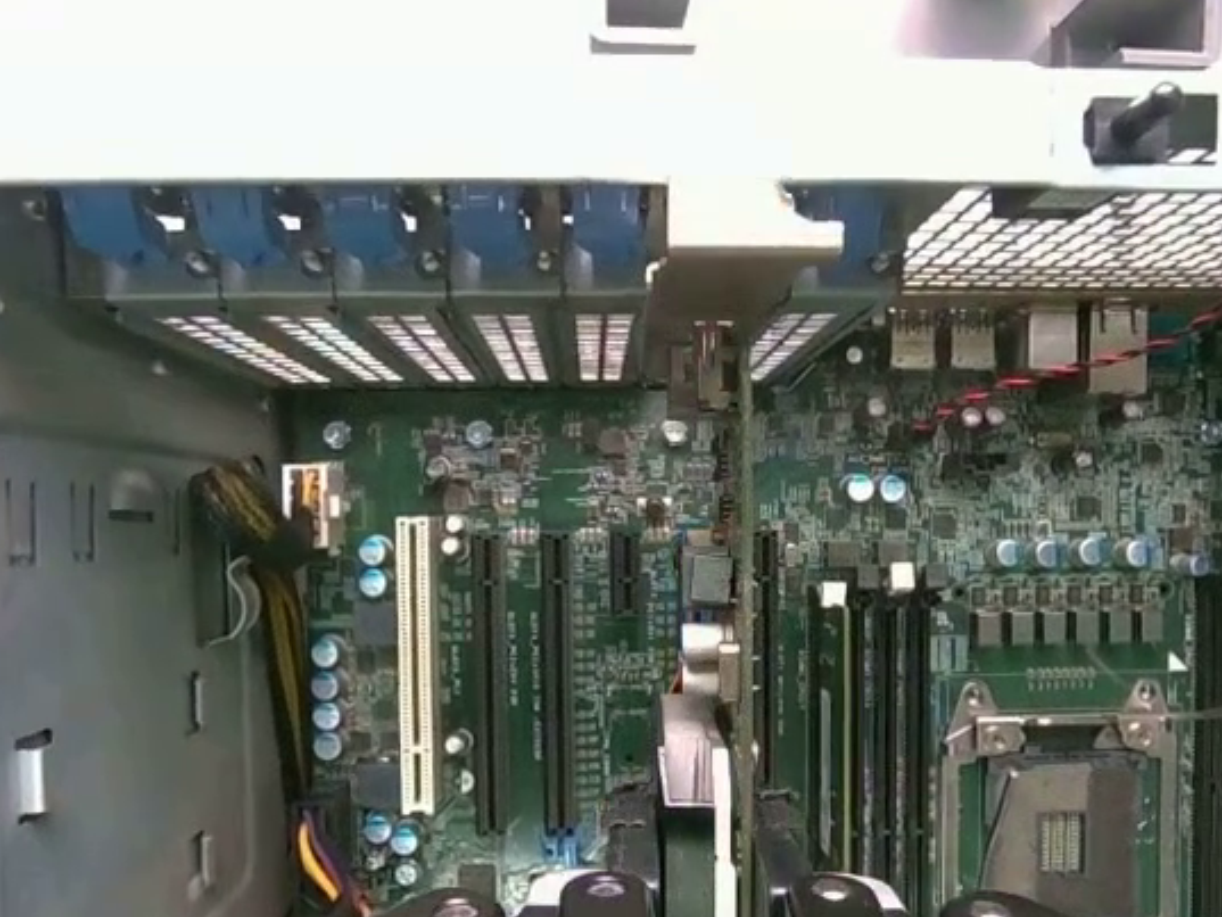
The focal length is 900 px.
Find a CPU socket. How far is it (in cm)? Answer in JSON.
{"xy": [1057, 824], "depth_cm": 28.0}
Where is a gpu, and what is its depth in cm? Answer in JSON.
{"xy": [702, 779], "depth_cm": 13.7}
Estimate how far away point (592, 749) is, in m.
0.272
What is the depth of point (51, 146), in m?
0.116
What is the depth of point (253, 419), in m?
0.247
